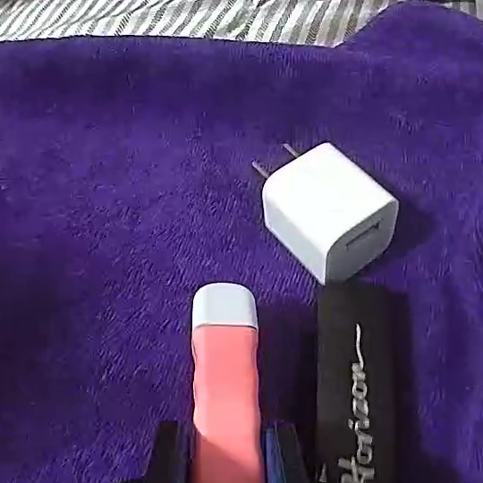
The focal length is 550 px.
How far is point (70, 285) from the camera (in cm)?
17.3
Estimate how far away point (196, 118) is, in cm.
18.6
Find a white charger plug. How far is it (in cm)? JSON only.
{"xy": [333, 215], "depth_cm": 14.1}
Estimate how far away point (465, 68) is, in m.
0.149
